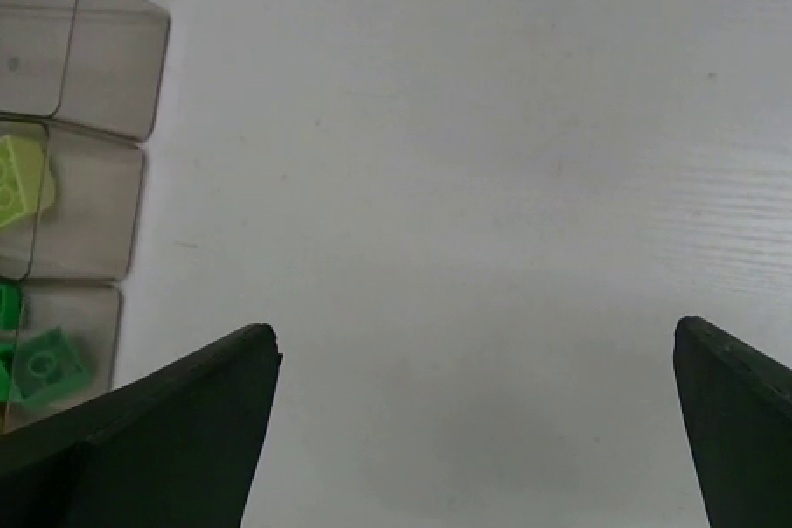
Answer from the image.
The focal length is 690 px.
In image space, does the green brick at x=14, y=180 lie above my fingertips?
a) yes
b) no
a)
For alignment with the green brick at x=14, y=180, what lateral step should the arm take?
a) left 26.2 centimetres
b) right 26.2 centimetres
a)
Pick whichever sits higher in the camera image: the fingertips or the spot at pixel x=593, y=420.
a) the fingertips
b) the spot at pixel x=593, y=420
a)
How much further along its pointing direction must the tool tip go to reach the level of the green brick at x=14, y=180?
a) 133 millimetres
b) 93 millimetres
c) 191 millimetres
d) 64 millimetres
c)
